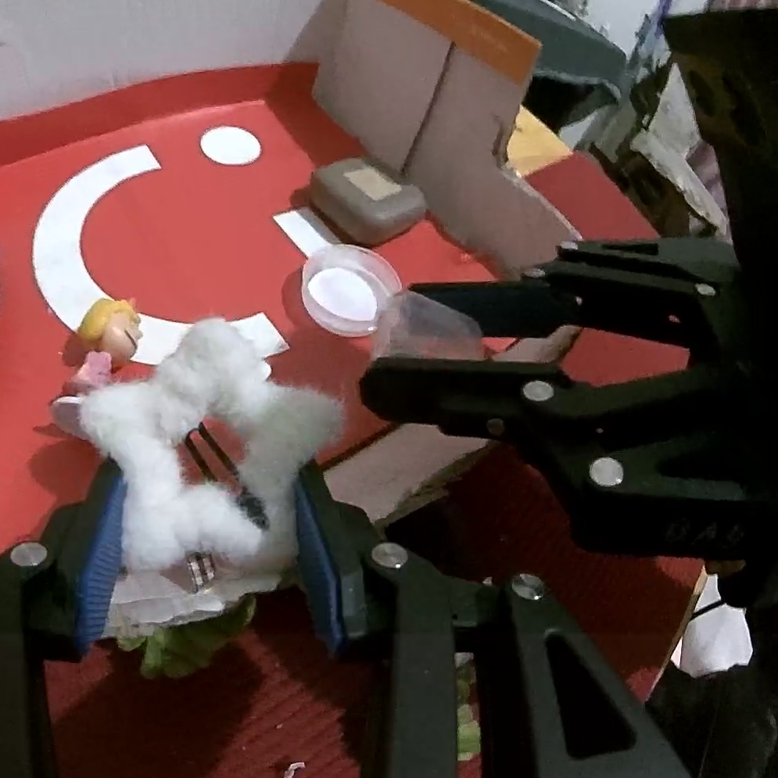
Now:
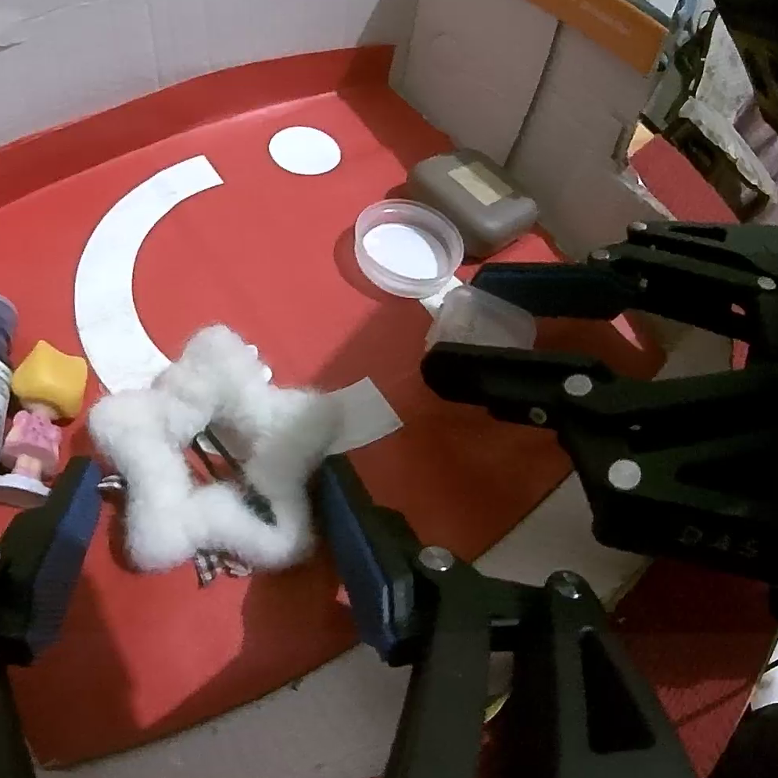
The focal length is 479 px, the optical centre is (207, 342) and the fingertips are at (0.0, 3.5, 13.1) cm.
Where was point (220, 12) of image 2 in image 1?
[169, 27]
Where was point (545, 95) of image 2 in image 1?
[438, 105]
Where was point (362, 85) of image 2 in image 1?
[286, 95]
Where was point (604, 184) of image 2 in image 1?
[488, 181]
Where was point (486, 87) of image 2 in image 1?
[390, 99]
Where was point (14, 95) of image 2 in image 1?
out of view
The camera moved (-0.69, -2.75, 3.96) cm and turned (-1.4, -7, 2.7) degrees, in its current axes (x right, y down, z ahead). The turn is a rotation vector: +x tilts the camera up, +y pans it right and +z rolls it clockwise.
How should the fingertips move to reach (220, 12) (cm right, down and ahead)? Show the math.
Match in image 1: (169, 27)
Lens distortion: too large to triangulate
Estimated depth ≈ 16.3 cm
Right of the camera ≈ 0.5 cm
Down from the camera ≈ -13.5 cm
Offset = (right, down, depth) - fingertips = (0.5, -13.5, 16.3) - (0.0, 3.5, 13.1) = (0.5, -17.0, 3.2) cm
If I closed now, would that point be between the fingertips? no
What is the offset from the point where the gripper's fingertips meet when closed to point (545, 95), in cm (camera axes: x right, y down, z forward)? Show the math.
Match in image 1: (438, 105)
Lens distortion: too large to triangulate
Estimated depth ≈ 14.7 cm
Right of the camera ≈ 14.5 cm
Down from the camera ≈ -10.6 cm
Offset = (right, down, depth) - fingertips = (14.5, -10.6, 14.7) - (0.0, 3.5, 13.1) = (14.5, -14.1, 1.6) cm
If I closed now, would that point be between the fingertips? no
